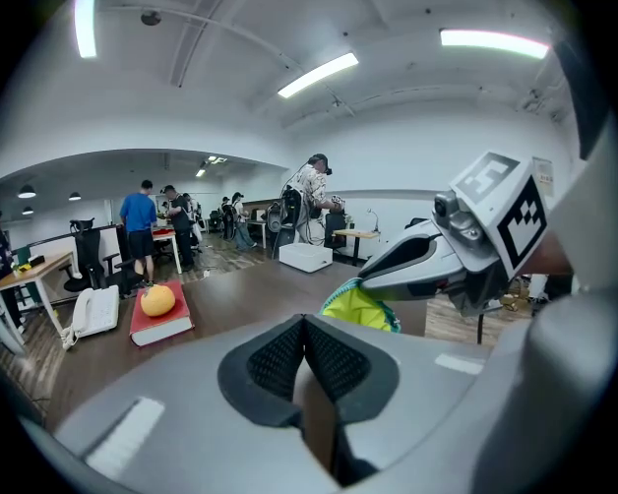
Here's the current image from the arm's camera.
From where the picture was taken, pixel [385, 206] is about 8.6 feet away.
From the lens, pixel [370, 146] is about 8.2 feet away.
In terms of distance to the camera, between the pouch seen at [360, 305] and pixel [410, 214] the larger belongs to pixel [410, 214].
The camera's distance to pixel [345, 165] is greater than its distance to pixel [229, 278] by 7.4 feet.
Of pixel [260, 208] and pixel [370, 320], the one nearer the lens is pixel [370, 320].
